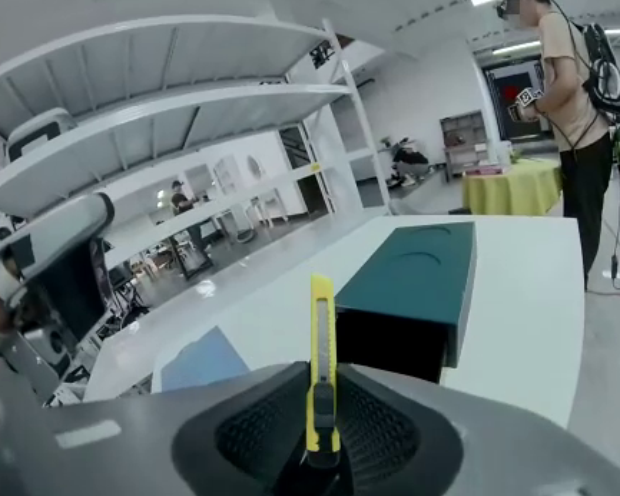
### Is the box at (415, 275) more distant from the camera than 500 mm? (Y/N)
N.

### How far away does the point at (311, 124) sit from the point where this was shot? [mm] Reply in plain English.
Seen from the camera, the point at (311, 124) lies at a depth of 1626 mm.

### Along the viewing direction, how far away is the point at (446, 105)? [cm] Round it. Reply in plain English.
From where the picture was taken, the point at (446, 105) is about 331 cm away.

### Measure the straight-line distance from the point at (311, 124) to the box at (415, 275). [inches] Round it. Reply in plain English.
As the crow flies, the point at (311, 124) to the box at (415, 275) is 68 in.

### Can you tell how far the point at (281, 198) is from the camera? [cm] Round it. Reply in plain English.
Along the camera's viewing axis, the point at (281, 198) is 420 cm out.

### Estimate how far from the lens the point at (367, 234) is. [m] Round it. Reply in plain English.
The distance between the lens and the point at (367, 234) is 0.64 m.

